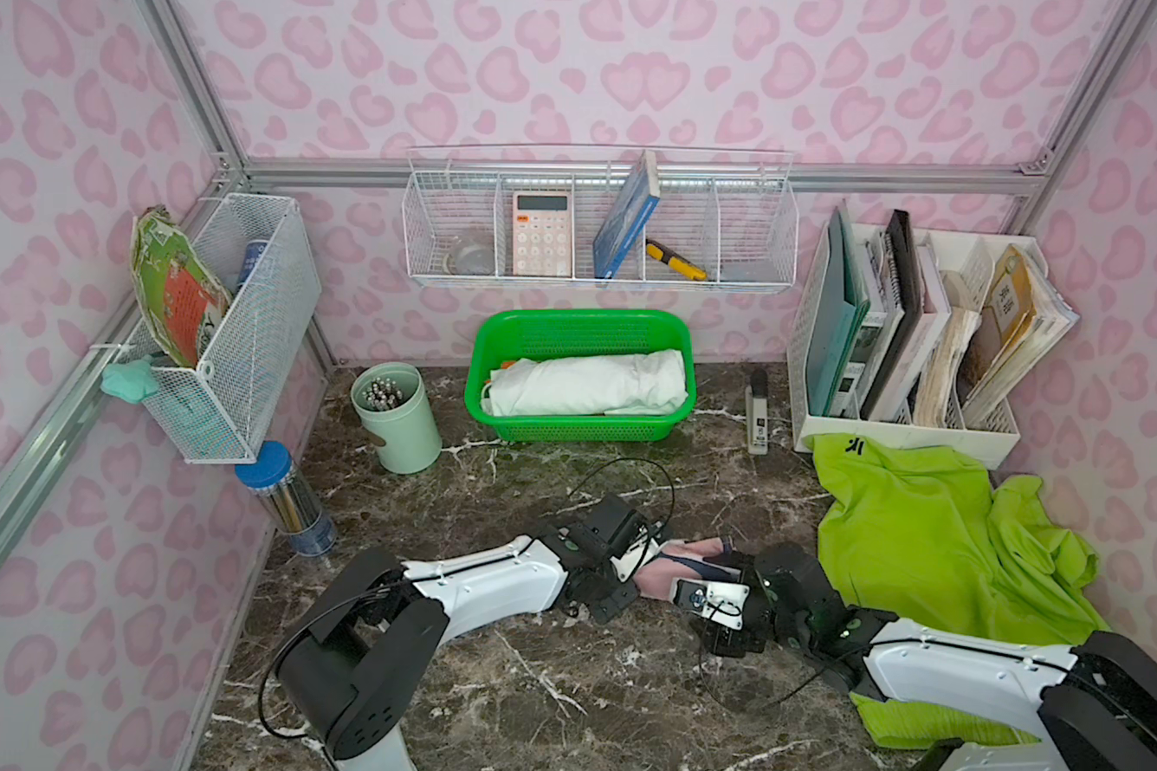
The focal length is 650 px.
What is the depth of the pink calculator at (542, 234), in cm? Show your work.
Endpoints: (542, 191), (542, 276)
Real size ≈ 12.6 cm
Apparent size = 276 - 191 = 85 px
Depth = focal length * real size / apparent size = 650 * 12.6 / 85 = 96.4 cm
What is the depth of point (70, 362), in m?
0.687
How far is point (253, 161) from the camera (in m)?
0.960
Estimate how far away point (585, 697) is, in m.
0.849
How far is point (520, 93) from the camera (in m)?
0.905
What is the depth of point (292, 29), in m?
0.832
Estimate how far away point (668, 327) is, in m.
1.177
